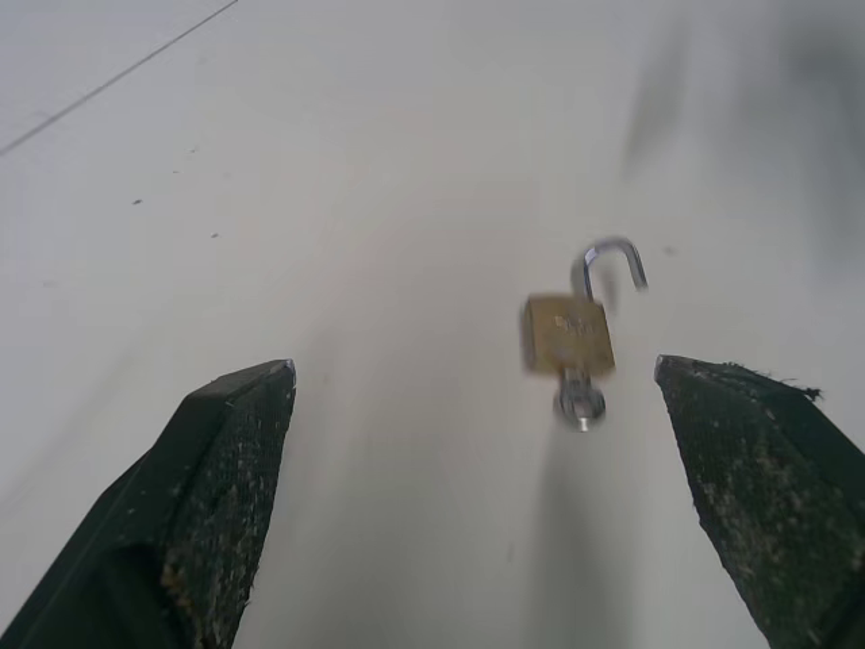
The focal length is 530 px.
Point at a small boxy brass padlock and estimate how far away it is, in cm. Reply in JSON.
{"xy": [565, 331], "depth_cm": 15.6}
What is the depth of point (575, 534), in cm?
12.6
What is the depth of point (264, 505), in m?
0.084
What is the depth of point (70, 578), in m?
0.056
